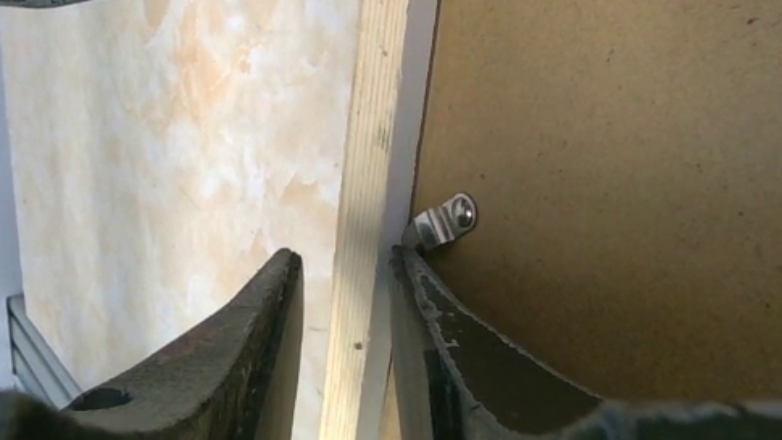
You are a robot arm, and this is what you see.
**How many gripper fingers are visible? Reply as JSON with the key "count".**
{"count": 2}

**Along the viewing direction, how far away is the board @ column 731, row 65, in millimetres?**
94 mm, roughly.

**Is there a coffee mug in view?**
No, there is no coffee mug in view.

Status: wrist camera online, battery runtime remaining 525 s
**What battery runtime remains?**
The remaining battery runtime is 525 s.

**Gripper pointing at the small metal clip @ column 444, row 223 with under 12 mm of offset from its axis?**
No.

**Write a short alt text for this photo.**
A dark two-fingered gripper straddles a pale wooden strip beside a brown panel with a small metal clip.

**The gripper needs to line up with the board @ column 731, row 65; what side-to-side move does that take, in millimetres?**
54 mm to the right to line up with the board @ column 731, row 65.

